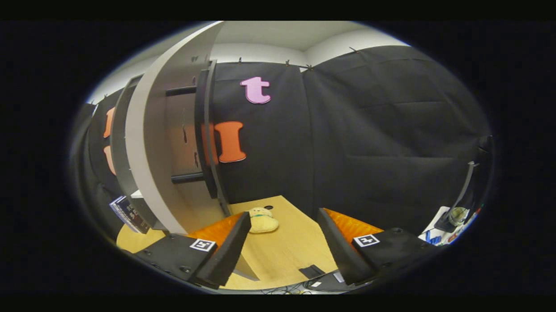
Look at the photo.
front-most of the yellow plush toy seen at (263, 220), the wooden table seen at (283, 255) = the wooden table
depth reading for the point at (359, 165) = 87.9 centimeters
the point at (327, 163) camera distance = 108.3 centimeters
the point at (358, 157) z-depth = 88.4 centimeters
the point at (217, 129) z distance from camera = 91.9 centimeters
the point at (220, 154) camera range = 93.3 centimeters
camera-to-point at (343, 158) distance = 97.6 centimeters
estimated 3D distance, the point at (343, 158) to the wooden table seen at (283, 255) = 83.2 centimeters
